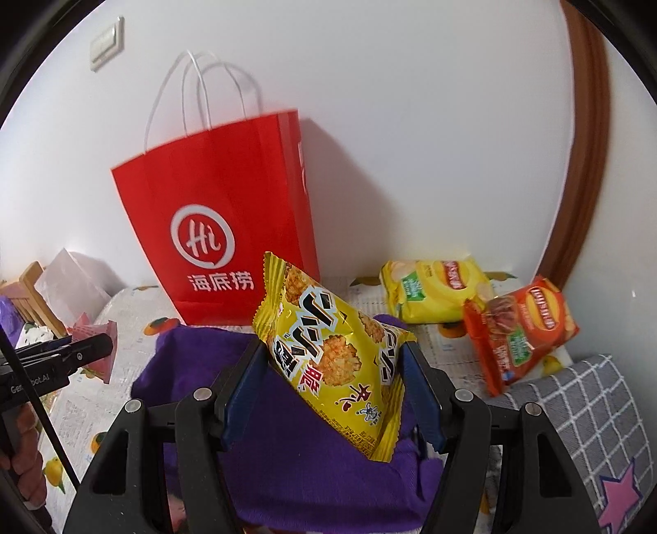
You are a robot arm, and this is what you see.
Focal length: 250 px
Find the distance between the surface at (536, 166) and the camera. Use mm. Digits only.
289

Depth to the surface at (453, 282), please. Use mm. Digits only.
332

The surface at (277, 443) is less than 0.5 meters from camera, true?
yes

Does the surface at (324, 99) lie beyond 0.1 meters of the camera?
yes

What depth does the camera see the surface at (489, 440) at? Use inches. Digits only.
1.8

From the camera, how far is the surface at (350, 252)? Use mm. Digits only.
410

